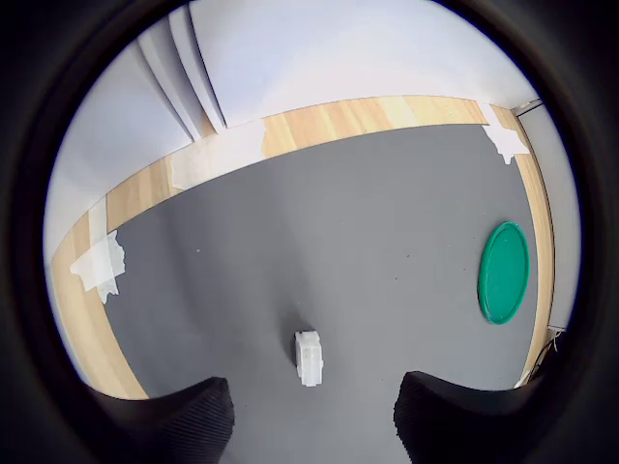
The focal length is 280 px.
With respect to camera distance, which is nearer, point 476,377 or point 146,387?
point 146,387

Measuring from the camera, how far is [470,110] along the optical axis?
173mm

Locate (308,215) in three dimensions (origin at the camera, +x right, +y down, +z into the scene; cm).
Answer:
(-0.2, -1.3, 14.8)

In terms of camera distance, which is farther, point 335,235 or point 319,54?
point 335,235

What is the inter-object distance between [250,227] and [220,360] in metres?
0.080

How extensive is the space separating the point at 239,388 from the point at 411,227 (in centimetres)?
14.3

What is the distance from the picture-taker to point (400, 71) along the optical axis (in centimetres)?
12.1

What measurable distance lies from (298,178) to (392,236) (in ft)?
0.203

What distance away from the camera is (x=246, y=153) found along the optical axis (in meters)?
0.146

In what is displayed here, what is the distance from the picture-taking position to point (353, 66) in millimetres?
110

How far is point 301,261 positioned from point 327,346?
5.1 cm

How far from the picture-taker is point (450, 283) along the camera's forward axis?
0.155m

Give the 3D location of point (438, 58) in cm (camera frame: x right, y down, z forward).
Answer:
(7.6, -11.0, 9.9)

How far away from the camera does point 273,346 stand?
140 millimetres

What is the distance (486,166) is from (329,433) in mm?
241

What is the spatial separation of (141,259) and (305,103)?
138 millimetres

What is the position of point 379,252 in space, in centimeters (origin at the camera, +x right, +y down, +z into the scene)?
(3.7, 0.7, 15.1)

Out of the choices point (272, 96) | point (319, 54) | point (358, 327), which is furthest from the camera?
point (358, 327)

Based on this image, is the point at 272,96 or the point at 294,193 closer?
the point at 272,96

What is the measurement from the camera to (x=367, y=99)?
0.519 ft

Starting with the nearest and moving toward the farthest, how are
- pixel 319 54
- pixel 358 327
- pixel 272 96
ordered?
1. pixel 319 54
2. pixel 272 96
3. pixel 358 327

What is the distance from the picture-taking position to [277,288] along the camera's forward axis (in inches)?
5.62

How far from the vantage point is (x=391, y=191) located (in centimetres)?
15.4
